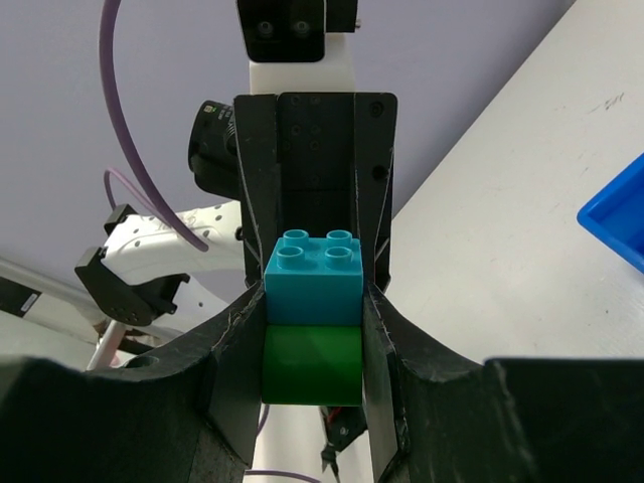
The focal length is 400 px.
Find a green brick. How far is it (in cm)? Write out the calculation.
Position in the image: (313, 365)
Endpoints: (311, 404), (313, 326)
Size in the image = √((313 − 311)² + (404 − 326)²) = 78 px
True size ≈ 2.3 cm
Depth = focal length × true size / size in the image = 400 × 2.3 / 78 = 11.8 cm
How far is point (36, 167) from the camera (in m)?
0.70
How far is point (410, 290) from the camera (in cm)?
66.6
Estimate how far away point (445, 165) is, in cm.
76.5
